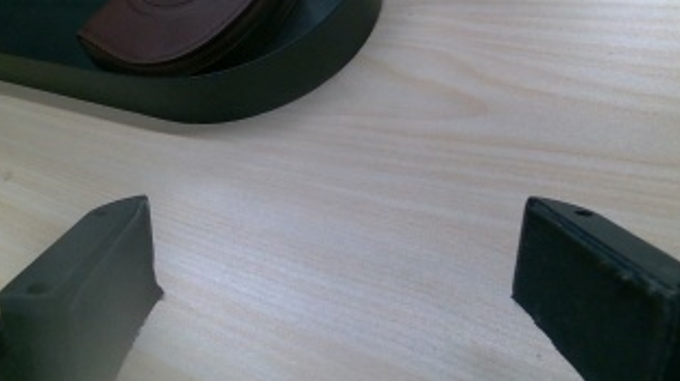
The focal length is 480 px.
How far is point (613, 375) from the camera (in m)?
0.07
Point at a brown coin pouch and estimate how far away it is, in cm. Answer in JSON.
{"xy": [203, 5], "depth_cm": 21.4}
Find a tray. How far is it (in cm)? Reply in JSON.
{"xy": [1, 16], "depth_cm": 31.6}
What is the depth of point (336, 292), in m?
0.16
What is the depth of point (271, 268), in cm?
17.2
